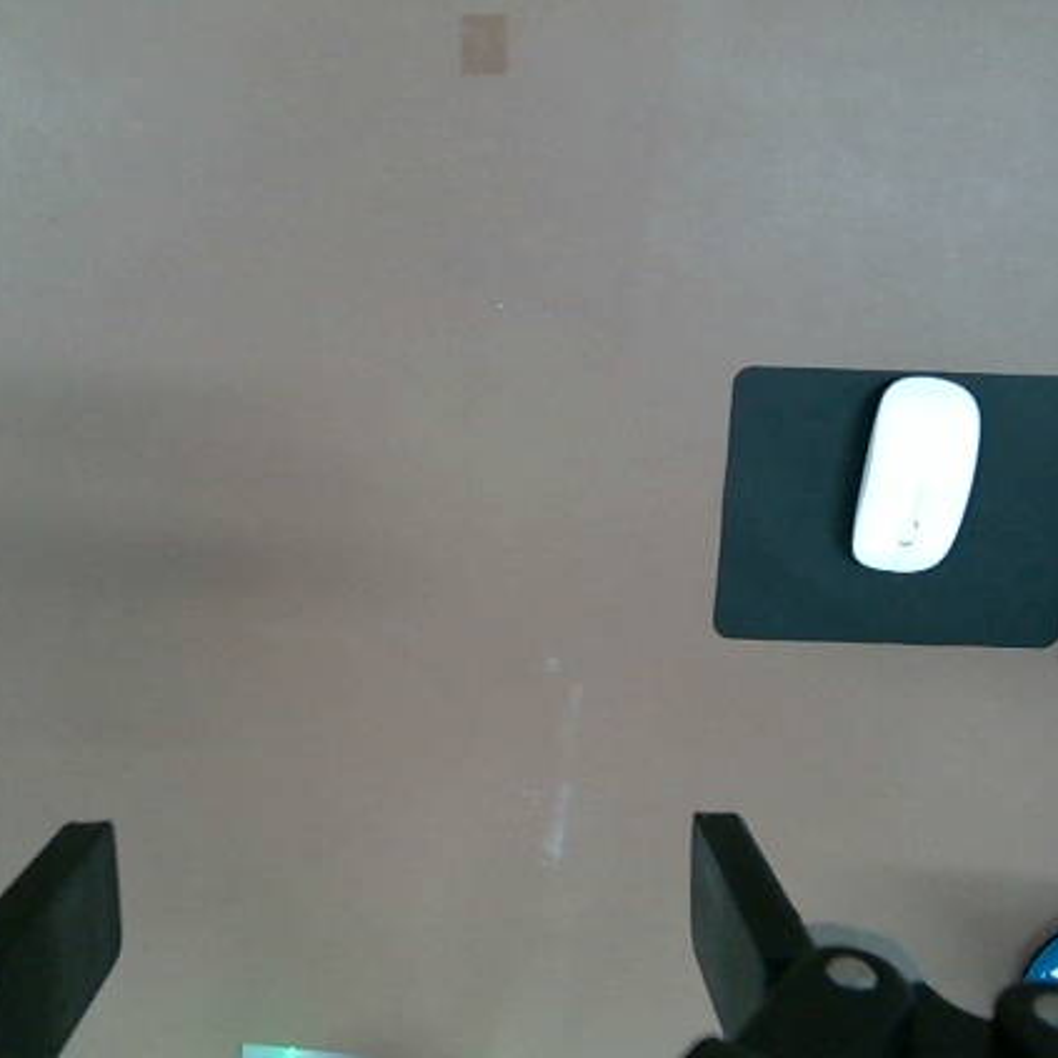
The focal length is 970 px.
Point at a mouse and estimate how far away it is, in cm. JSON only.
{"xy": [914, 473], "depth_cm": 53.7}
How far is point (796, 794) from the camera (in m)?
0.596
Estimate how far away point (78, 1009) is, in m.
0.134
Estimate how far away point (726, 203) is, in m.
0.522
